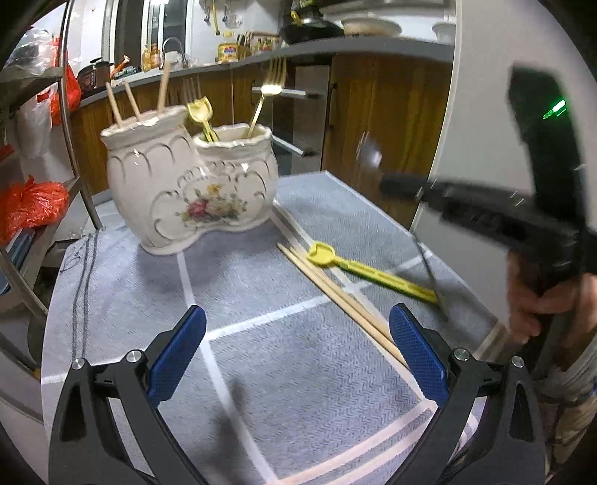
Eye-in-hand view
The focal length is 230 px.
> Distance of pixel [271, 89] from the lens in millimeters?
223 millimeters
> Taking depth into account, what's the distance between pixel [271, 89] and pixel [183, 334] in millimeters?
261 millimeters
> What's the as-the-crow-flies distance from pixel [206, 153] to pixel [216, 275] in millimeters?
109 millimeters
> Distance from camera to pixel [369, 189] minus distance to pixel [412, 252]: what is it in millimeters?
353 millimeters
